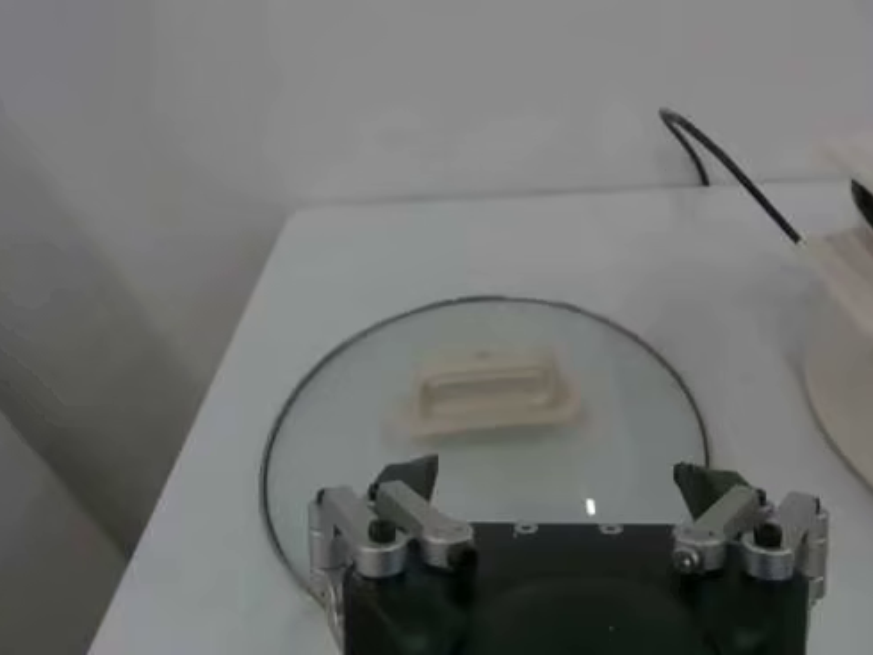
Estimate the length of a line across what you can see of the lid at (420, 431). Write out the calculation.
Real span: about 27.2 cm
Edge pixels: (265, 455), (688, 392)
Span in the image = sqrt((688 - 265)^2 + (455 - 392)^2) = 428 px
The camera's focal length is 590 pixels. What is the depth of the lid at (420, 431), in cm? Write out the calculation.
Depth = focal length * real span / span in the image = 590 * 27.2 / 428 = 37.5 cm
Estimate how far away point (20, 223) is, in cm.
56.5
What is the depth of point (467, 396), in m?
0.347
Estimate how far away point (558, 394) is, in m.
0.356
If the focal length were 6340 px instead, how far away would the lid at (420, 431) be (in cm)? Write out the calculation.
Depth = focal length * real span / span in the image = 6340 * 27.2 / 428 = 402.9 cm
